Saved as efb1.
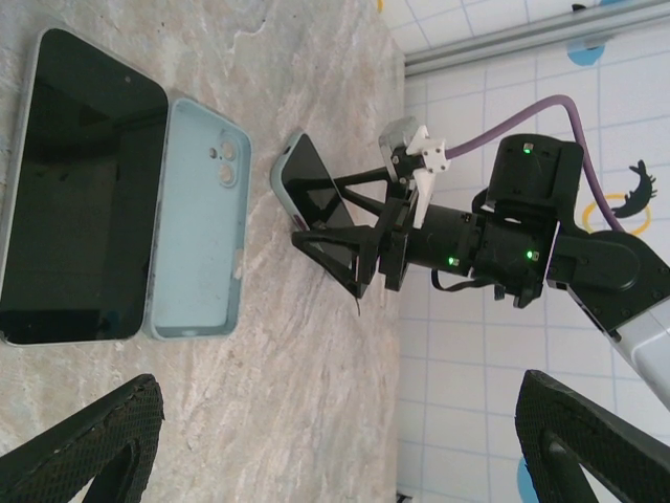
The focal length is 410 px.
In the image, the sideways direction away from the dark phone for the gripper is right.
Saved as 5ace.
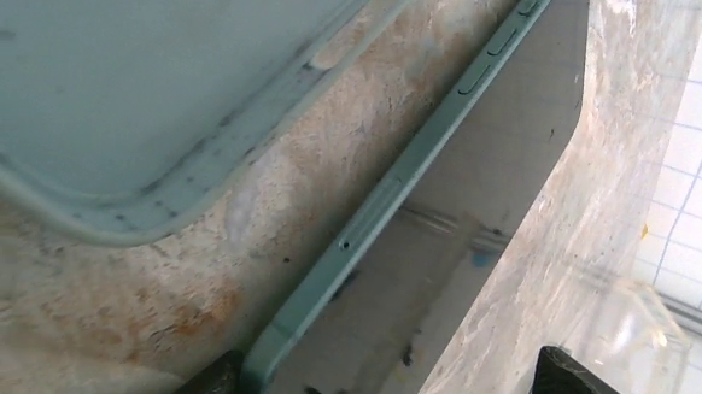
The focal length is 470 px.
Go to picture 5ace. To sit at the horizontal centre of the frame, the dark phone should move left.
